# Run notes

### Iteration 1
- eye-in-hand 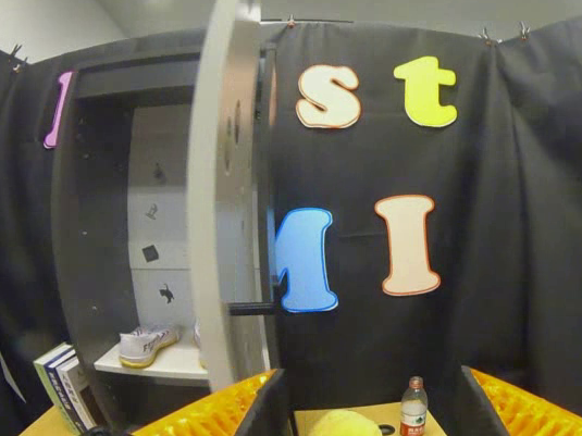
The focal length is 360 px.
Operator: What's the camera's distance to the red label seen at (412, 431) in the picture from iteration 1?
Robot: ~27 in
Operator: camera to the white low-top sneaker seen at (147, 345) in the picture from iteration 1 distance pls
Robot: ~23 in

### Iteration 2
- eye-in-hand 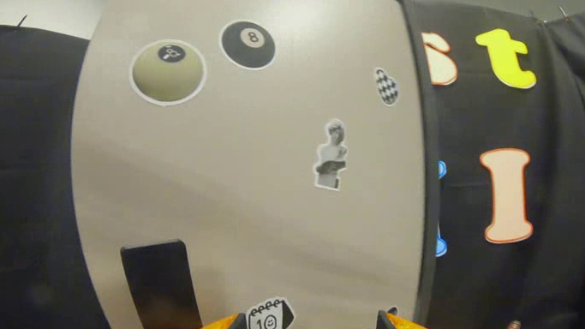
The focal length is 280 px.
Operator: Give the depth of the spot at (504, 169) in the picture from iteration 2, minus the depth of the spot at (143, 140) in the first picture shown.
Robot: -7 in
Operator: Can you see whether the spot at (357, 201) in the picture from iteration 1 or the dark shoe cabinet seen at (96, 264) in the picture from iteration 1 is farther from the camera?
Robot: the spot at (357, 201) in the picture from iteration 1
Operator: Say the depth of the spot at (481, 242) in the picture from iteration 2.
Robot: ~27 in
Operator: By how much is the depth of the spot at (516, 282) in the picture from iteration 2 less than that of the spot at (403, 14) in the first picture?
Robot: 27 in
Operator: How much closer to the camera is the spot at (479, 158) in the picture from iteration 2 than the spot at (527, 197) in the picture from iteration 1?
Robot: 4 in
